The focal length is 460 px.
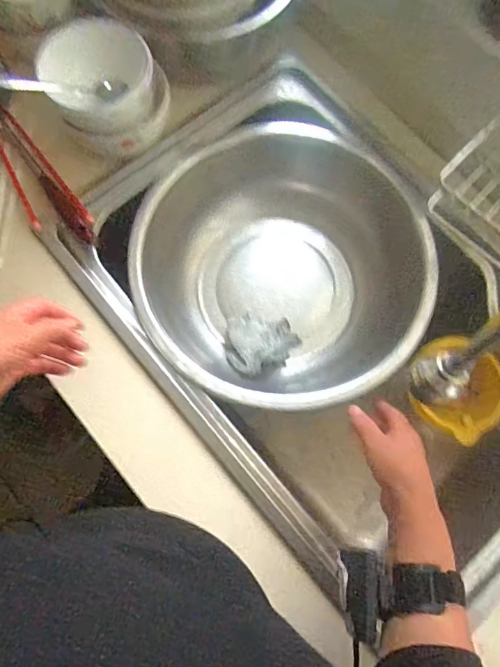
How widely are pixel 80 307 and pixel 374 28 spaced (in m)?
0.521

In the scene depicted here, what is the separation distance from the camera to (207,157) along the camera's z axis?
63.5 cm

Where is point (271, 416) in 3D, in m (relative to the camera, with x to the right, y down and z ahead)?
(0.033, 0.130, 0.720)

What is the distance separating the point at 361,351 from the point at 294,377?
0.100 m

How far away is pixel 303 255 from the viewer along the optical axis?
70.8 centimetres

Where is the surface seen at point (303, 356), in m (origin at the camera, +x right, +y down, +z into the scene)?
(0.078, 0.033, 0.671)

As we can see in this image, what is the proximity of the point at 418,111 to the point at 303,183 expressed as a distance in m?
0.173

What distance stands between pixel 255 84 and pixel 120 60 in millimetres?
197

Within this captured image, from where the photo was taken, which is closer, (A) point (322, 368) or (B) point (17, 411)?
(B) point (17, 411)

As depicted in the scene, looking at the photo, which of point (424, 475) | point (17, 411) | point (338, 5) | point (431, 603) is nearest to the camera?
point (431, 603)

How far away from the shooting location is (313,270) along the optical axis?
706mm

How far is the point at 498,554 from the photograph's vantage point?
0.498 meters

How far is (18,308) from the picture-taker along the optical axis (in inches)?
16.12

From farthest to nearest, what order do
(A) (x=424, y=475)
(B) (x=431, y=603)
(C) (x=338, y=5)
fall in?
1. (C) (x=338, y=5)
2. (A) (x=424, y=475)
3. (B) (x=431, y=603)

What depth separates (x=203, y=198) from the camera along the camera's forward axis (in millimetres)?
659

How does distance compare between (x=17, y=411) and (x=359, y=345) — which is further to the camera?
(x=359, y=345)

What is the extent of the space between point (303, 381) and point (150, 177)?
0.351 m

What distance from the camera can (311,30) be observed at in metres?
0.633

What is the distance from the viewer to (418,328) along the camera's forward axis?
0.570 m

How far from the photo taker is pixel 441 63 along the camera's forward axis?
55.9 centimetres

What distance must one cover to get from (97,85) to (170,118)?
107 mm

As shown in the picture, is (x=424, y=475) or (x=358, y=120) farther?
(x=358, y=120)

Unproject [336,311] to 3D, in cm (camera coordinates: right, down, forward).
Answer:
(12.9, -3.3, 69.0)
